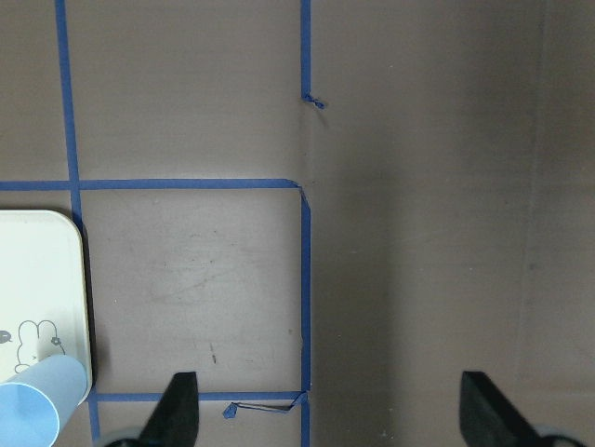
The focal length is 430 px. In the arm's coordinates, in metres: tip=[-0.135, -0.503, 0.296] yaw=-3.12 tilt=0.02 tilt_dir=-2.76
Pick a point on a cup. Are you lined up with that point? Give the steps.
Cup: pixel (42, 410)
Going straight down, the gripper lands at: (307, 249)
Gap right in the image ~ -0.288 m
Gap up in the image ~ -0.162 m
Image right, in the arm's axes = (cos(yaw), sin(yaw)) = (cos(-3.12), sin(-3.12)) = (-1.000, -0.022)
Image up, in the arm's axes = (-sin(yaw), cos(yaw)) = (0.022, -1.000)
Move = gap right * image right + gap up * image up = -0.288 * (-1.000, -0.022) + (-0.162) * (0.022, -1.000) = (0.284, 0.168) m
Target = tip + move = (-0.135, -0.503) + (0.284, 0.168) = (0.149, -0.335) m
Length of the move = sqrt(0.284**2 + 0.168**2) = 0.330 m
Lined up (within 0.02 m)? 0.330 >= 0.02, so no
